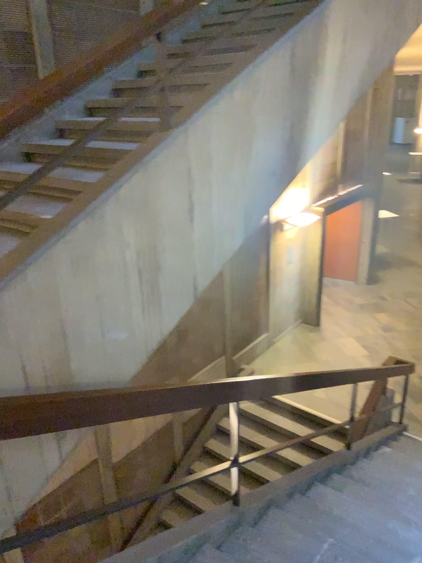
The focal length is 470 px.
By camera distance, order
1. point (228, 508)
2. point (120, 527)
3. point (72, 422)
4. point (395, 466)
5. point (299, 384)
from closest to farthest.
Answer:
point (72, 422)
point (120, 527)
point (228, 508)
point (299, 384)
point (395, 466)

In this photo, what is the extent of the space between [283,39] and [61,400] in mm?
2142

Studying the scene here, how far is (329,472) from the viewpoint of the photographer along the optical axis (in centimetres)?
369

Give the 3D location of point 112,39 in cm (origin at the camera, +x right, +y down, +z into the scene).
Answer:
(-33, -79, 157)

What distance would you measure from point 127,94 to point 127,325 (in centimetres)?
242

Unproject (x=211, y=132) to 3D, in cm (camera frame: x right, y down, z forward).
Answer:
(0, -65, 211)

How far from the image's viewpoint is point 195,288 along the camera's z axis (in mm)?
2316

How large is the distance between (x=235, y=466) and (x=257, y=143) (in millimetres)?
1755

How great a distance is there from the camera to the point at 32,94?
146cm

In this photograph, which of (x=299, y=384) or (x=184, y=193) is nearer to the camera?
(x=184, y=193)

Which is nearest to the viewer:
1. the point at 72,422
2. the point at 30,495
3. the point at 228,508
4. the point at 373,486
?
the point at 72,422

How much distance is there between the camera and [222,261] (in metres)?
2.44

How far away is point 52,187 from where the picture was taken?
2807 millimetres

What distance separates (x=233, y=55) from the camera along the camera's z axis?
3.98 metres

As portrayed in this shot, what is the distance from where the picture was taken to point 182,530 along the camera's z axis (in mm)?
2330

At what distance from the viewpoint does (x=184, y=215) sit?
211 cm

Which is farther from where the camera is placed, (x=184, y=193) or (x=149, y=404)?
(x=184, y=193)

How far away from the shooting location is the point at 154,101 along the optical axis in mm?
3543

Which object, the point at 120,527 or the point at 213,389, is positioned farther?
the point at 213,389

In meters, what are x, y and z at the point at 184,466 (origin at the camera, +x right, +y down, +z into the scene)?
(-0.12, 0.93, 2.27)

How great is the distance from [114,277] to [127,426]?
2.33 ft

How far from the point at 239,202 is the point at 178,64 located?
7.32 ft

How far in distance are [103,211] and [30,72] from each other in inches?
107
